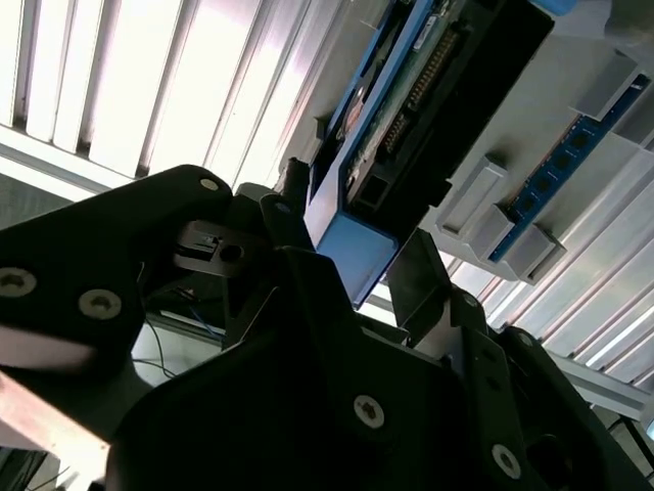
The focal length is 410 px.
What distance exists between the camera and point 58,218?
7.5 cm

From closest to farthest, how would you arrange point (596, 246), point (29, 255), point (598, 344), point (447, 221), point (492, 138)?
point (29, 255) < point (492, 138) < point (447, 221) < point (596, 246) < point (598, 344)

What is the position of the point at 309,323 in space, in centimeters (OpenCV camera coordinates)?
(-0.3, 1.5, 7.4)

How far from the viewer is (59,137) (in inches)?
10.34

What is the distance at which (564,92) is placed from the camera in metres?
0.241

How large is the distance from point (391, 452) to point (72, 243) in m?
0.064

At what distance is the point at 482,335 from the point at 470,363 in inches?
0.58

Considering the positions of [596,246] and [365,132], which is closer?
[365,132]

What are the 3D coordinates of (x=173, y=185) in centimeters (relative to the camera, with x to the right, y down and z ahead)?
(-3.7, -1.4, 9.7)

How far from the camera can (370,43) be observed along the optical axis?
0.210 m

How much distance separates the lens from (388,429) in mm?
62

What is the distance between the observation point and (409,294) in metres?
0.141

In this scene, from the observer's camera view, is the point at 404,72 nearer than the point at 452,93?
No

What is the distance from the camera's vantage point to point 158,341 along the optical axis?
49.92 inches

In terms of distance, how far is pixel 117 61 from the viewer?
239 millimetres

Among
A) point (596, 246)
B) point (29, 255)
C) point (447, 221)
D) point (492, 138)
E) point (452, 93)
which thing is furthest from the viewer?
point (596, 246)

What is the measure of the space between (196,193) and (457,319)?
75 mm

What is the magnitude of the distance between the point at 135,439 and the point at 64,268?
1.22 inches

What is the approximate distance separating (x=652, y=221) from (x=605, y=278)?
0.179 ft

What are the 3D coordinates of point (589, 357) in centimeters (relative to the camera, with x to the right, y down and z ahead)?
(24.3, 10.6, 37.0)

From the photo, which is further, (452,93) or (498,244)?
(498,244)

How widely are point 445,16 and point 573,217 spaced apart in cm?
23.9

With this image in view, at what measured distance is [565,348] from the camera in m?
0.363
